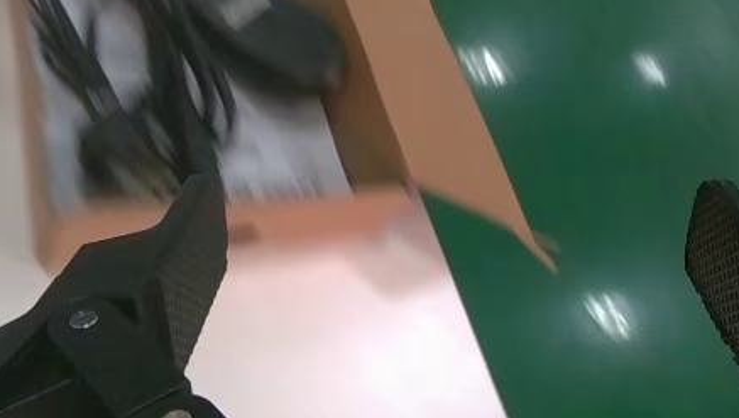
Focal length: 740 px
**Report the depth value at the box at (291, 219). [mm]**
355 mm

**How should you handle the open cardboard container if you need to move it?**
Grip a side wall gently rather than the loose flap, and keep it level so the contents don't spill.

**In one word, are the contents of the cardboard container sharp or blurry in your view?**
Blurry

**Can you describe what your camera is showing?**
An open cardboard box holding black cables and a dark rounded object sits on a white surface above a shiny green floor, with black gripper fingers at the left and right edges.

